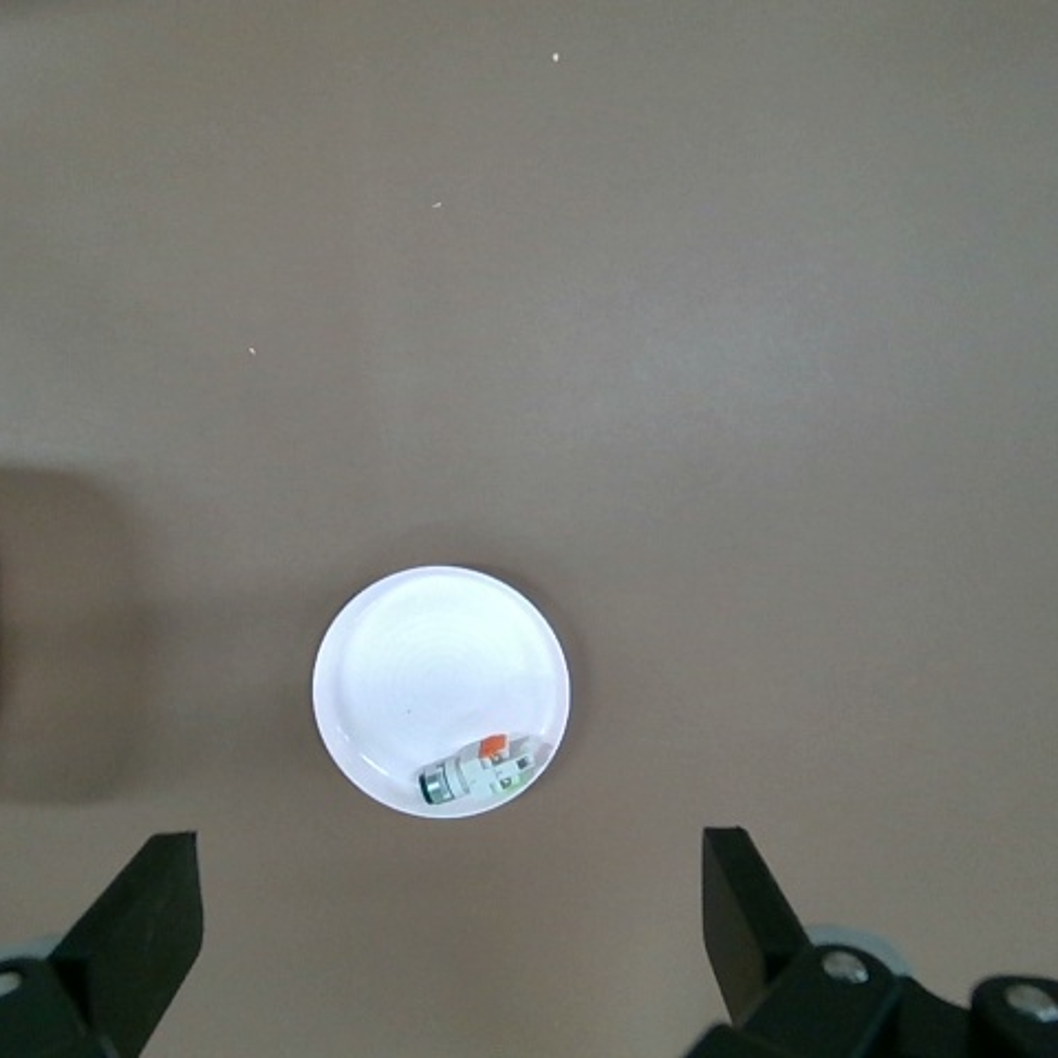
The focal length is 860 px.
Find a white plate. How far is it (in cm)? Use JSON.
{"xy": [437, 662], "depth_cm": 62.4}
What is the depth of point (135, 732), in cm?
64.2
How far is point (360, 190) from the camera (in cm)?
59.9
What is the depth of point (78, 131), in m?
0.604
